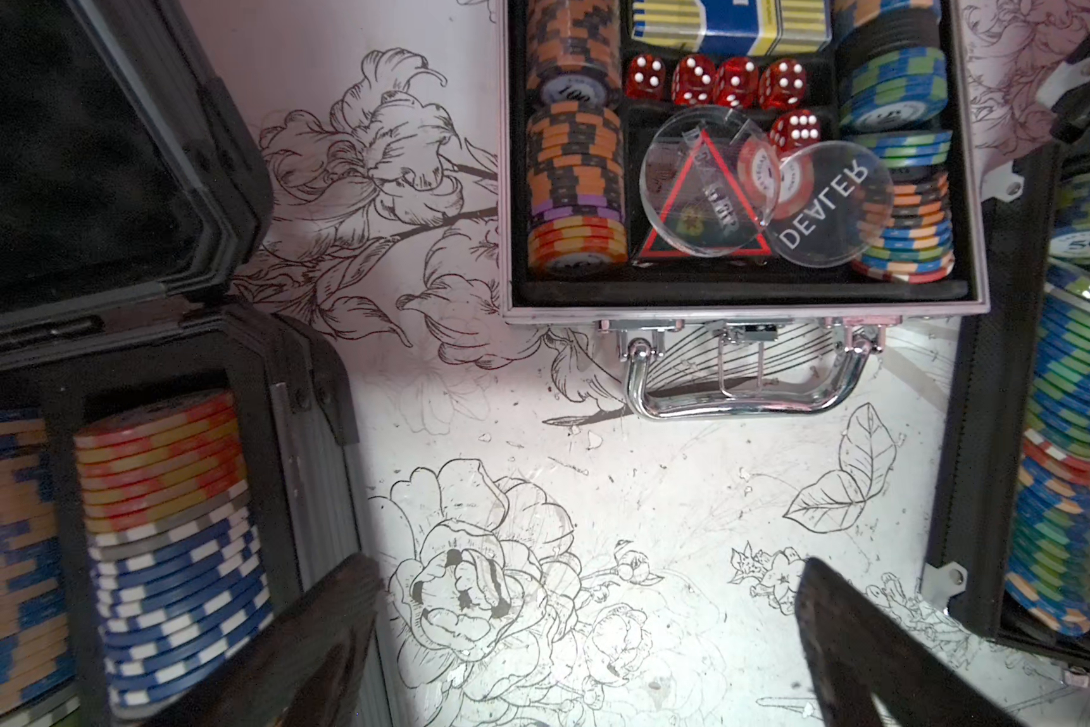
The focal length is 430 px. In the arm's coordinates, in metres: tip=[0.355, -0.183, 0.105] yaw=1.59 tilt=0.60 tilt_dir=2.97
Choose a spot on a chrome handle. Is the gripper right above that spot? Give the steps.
Chrome handle: at (706, 403)
Going straight down, the gripper lands at: (562, 488)
Offset right in the picture ≈ 0.064 m
Offset up in the picture ≈ 0.034 m
Picture right, in the arm's axes = (cos(yaw), sin(yaw)) = (cos(1.59), sin(1.59)) = (-0.019, 1.000)
Picture up, in the arm's axes = (-sin(yaw), cos(yaw)) = (-1.000, -0.019)
Move = offset right × picture right + offset up × picture up = 0.064 × (-0.019, 1.000) + 0.034 × (-1.000, -0.019) = (-0.035, 0.063) m
Goal = tip + move = (0.355, -0.183) + (-0.035, 0.063) = (0.320, -0.120) m
Distance to move = √((-0.035)² + 0.063²) = 0.072 m
Lined up (within 0.02 m)? 0.072 ≥ 0.02, so no
